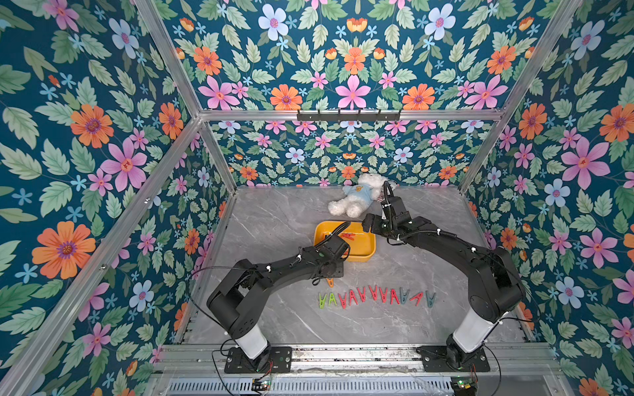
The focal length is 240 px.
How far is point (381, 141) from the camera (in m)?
1.06
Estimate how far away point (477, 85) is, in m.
0.88
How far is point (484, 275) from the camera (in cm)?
46.9
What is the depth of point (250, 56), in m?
0.80
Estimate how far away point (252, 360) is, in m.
0.63
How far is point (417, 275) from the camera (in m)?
0.94
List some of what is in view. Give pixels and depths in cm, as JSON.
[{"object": "aluminium base rail", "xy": [169, 361], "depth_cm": 76.6}, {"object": "black hook rail", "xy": [319, 117], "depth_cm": 93.6}, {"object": "white vent grille", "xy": [412, 384], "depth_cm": 71.7}]
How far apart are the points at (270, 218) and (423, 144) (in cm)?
76.9
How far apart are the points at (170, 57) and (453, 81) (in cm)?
95.4
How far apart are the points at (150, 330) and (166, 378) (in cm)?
15.2
